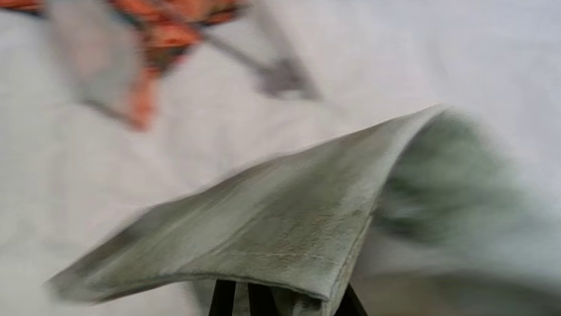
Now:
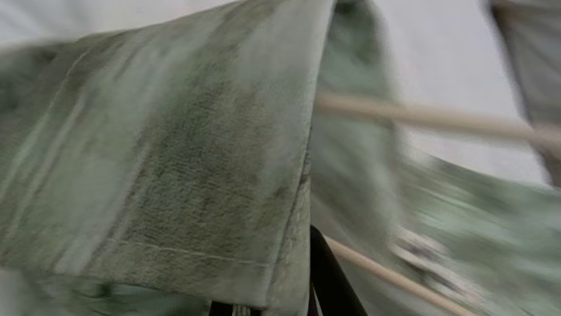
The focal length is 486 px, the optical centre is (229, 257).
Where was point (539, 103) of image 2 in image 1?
out of view
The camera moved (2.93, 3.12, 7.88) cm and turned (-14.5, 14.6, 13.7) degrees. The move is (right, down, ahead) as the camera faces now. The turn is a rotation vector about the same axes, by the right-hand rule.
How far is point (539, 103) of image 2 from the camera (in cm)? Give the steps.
Same point in image 1: out of view, so can't triangulate
Estimated depth ~ 104.7 cm
